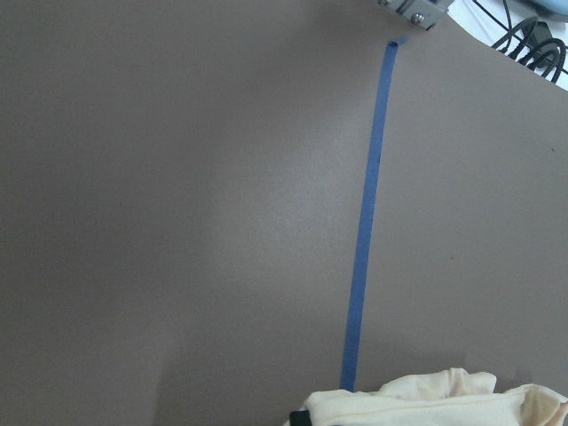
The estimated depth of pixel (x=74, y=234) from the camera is 0.206 m.
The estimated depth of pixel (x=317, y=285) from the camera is 0.249 m.
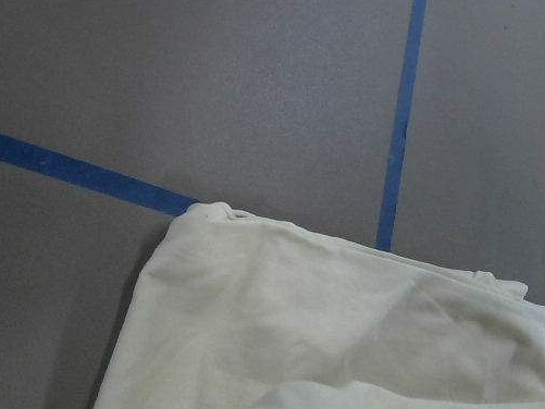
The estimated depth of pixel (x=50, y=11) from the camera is 0.206 m.
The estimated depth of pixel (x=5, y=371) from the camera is 0.184 m.
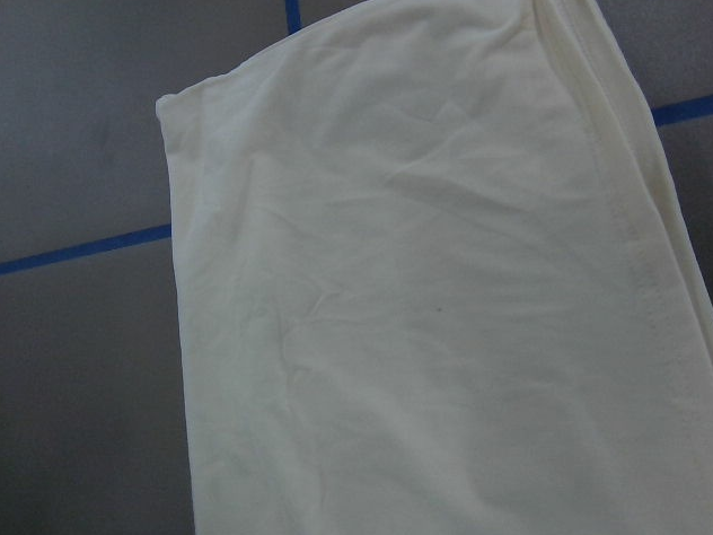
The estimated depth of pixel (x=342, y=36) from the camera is 0.328 m.
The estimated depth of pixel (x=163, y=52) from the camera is 0.397 m.
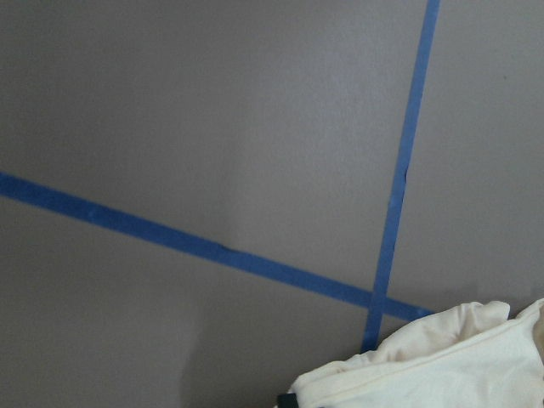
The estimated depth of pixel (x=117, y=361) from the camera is 0.188 m.
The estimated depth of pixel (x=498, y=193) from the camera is 0.276 m.
